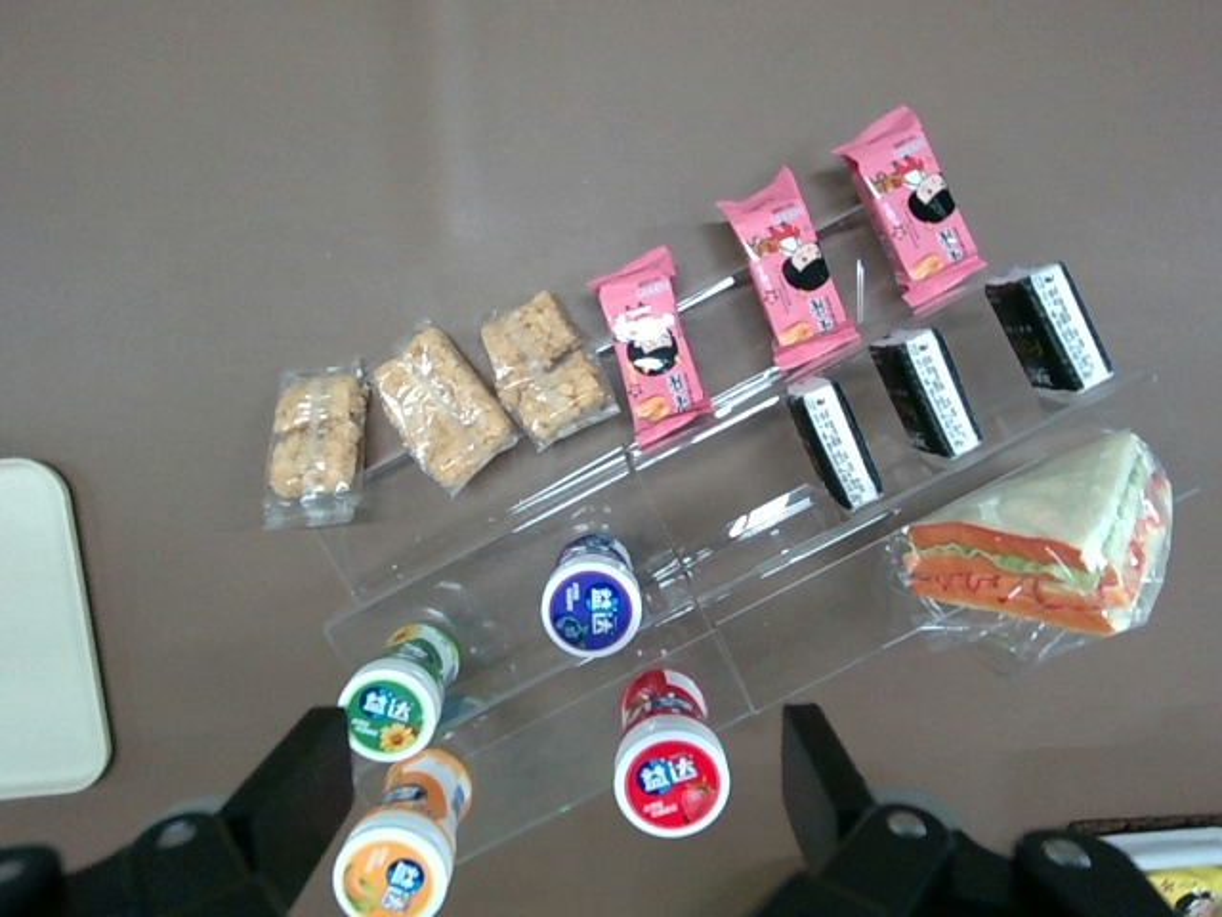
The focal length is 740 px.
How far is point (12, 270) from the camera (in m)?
0.55
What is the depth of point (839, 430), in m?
0.42
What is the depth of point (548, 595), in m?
0.40
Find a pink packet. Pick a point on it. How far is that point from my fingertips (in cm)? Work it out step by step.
Where the fingertips would meet: at (573, 712), depth ≈ 15.5 cm
Pink packet: at (795, 287), depth ≈ 48.6 cm
Ahead = object depth − fingertip depth = 48.6 − 15.5 = 33.1 cm
Right of the fingertips ≈ 12.6 cm
Down from the fingertips ≈ -16.7 cm
Distance = √(ahead² + right² + down²) = √(33.1² + 12.6² + (-16.7)²) = 39.2 cm
